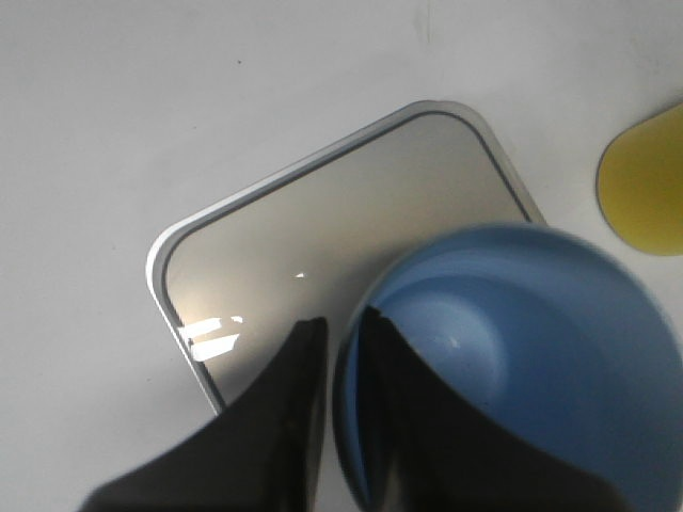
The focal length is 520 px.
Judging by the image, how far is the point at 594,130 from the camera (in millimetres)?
250

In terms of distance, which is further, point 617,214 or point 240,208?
point 617,214

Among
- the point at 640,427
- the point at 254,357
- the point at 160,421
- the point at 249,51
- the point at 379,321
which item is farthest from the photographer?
the point at 249,51

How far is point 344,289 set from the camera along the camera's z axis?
189 mm

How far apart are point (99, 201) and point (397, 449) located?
183mm

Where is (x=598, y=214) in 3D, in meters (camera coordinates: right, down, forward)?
(0.119, -0.008, 0.244)

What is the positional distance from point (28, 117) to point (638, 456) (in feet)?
0.80

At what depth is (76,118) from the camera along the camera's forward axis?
21.9 cm

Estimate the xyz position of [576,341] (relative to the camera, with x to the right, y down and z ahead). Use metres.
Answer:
(0.072, 0.034, 0.163)

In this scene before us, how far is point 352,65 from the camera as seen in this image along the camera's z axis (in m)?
0.24

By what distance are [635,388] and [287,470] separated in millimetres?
115

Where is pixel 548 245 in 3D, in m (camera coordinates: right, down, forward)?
(0.063, 0.004, 0.162)

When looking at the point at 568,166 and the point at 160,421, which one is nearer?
the point at 160,421

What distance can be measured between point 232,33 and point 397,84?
0.08 meters

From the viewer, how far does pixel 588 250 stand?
0.548ft

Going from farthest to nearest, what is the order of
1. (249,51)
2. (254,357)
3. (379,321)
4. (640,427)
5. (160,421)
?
1. (249,51)
2. (160,421)
3. (254,357)
4. (640,427)
5. (379,321)

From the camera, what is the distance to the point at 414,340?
0.19m

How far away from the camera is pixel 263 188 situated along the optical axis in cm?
19.3

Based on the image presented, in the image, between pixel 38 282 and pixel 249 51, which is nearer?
pixel 38 282

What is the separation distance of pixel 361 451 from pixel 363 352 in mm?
23

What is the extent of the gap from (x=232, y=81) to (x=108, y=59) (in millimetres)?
52

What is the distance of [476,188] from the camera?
20.0 centimetres

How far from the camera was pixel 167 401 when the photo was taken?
0.689 feet
